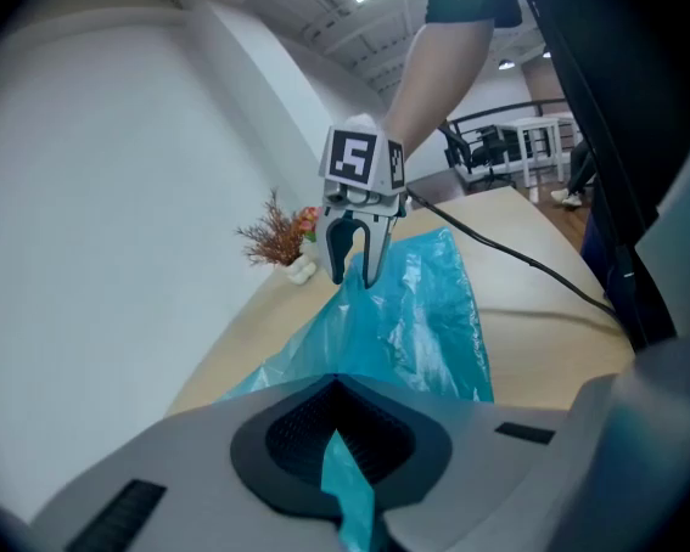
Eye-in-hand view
1. Camera-to-spot at pixel (296, 181) range? (in centimeters)
102.8 centimetres.
2. what's the real distance the spot at pixel (484, 148) to the bag at (424, 320)
(in centimeters)
283.9 centimetres.
3. From the camera, how far is the bag at (424, 320)? (in centimeters)
26.4 centimetres.
4. Who's closer to the camera, the spot at pixel (225, 421) or the spot at pixel (484, 148)?
The spot at pixel (225, 421).
5. In this photo, does the spot at pixel (455, 288) lie less than 13 centimetres from the point the shot was taken from? True or false?
False.
